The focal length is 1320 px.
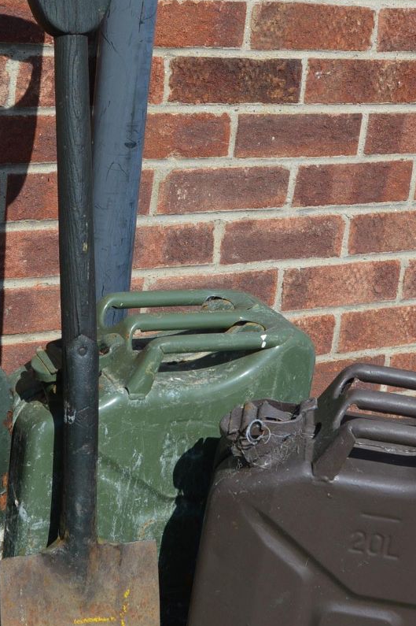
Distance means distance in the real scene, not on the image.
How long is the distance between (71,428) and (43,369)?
0.56 feet

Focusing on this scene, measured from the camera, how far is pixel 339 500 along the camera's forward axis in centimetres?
217

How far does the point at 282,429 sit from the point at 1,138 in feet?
2.63

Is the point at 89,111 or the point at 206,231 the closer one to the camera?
the point at 89,111

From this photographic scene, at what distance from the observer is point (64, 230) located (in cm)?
210

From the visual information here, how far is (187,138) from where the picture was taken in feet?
8.91

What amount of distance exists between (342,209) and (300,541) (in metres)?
1.03

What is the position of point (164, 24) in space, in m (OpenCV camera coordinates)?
(-0.09, -0.58, 2.61)

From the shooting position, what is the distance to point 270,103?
281cm

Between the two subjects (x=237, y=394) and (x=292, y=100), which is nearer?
(x=237, y=394)

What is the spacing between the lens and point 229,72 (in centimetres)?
273

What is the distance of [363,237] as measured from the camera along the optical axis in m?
3.06

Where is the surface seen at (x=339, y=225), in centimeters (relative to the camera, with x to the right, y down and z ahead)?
(30, -20, 301)

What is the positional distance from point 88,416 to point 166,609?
52cm

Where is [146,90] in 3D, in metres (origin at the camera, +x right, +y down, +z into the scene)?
(-0.12, -0.42, 2.48)

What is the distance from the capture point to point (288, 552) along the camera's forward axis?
220cm

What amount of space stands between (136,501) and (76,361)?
1.15 ft

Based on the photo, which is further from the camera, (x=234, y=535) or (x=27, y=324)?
(x=27, y=324)

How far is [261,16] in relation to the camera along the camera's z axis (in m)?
2.73

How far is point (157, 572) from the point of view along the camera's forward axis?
2.32 metres

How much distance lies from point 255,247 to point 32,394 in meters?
0.76
